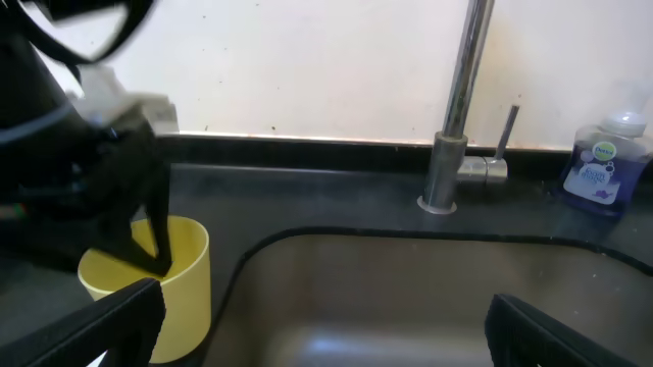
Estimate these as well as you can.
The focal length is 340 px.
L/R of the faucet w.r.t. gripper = right
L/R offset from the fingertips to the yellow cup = 146 millimeters to the left
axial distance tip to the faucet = 277 millimeters
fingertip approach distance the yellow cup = 93 millimeters
